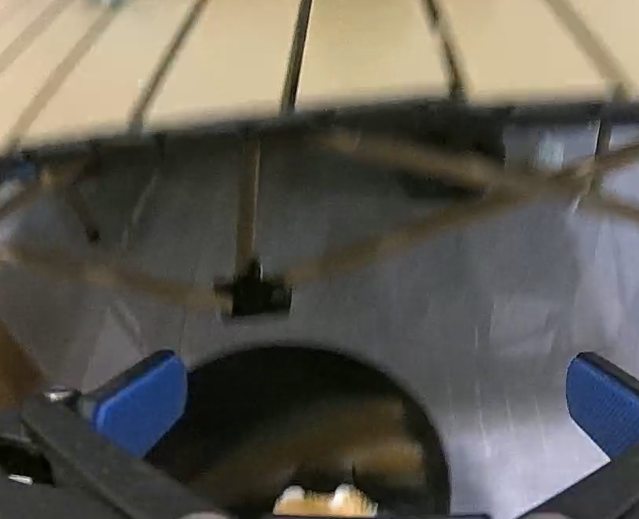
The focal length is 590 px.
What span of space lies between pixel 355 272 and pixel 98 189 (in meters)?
0.556

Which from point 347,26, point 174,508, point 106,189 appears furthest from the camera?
point 106,189

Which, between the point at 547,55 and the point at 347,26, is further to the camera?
the point at 347,26

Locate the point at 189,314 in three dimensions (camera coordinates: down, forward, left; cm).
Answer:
(7.8, 81.2, 18.4)

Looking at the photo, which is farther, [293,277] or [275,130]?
[293,277]

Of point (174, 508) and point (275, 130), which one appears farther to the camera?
point (275, 130)

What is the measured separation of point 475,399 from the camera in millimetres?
649

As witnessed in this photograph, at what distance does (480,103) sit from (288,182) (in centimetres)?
80.8

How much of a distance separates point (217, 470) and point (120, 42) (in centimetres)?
34.6

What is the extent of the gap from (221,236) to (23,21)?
590 mm

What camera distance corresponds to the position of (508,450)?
1.960 ft

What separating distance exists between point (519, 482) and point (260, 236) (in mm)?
529

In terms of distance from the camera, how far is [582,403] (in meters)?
0.118

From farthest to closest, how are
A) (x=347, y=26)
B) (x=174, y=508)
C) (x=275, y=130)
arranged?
(x=347, y=26) → (x=275, y=130) → (x=174, y=508)

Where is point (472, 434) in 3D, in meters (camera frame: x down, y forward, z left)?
(0.198, 0.619, -0.168)

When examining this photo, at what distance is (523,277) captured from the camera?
76.4cm

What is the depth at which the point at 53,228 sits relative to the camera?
100.3 cm

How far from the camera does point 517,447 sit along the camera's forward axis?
23.50 inches

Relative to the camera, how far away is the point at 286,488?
55.6 centimetres

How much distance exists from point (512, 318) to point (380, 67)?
580 millimetres

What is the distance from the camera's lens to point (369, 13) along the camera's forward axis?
0.249 metres

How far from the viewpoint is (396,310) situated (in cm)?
76.2

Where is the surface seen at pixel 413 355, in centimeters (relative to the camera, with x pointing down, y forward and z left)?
(11.9, 70.8, -11.4)
